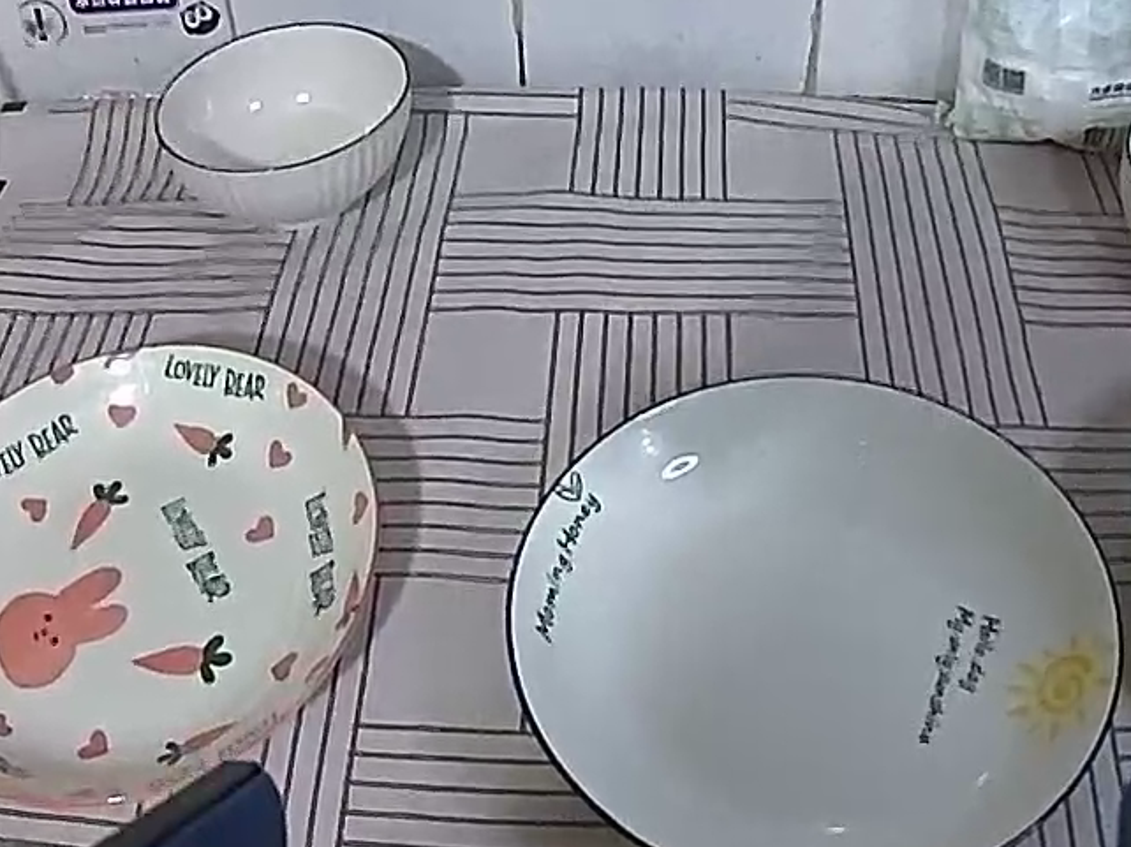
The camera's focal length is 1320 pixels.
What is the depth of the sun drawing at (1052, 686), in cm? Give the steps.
Actual size ≈ 3.5 cm
Edges: (1025, 725), (1086, 639)
Apparent size = √((1086 − 1025)² + (725 − 639)²) = 105 px
Depth = focal length × actual size / apparent size = 1320 × 3.5 / 105 = 44.0 cm
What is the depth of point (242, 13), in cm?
62.0
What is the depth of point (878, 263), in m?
0.575
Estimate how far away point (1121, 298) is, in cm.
56.8
